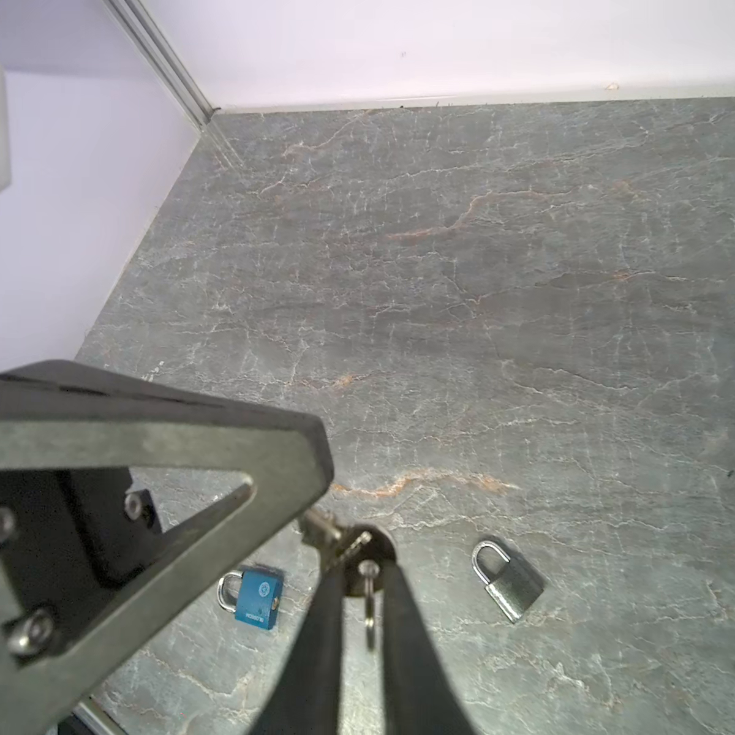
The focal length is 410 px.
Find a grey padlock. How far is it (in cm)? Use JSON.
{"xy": [511, 582], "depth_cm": 30.2}
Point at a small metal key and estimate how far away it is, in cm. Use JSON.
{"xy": [367, 541], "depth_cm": 9.5}
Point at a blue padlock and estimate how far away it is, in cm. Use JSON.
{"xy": [258, 598], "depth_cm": 35.5}
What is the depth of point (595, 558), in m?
0.300
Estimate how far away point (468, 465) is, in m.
0.353
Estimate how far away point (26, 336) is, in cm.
56.0
